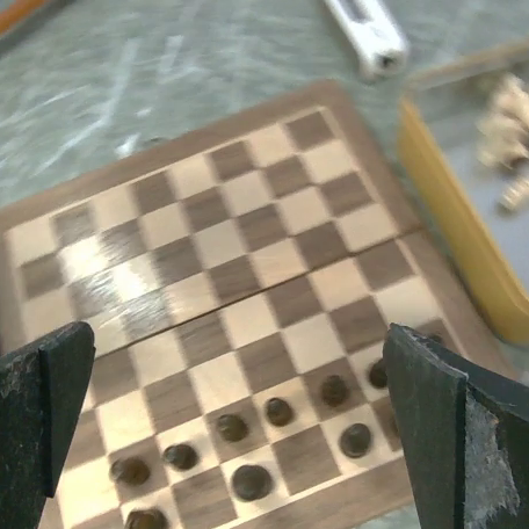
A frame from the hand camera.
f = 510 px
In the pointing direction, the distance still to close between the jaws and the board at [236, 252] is 15 cm.
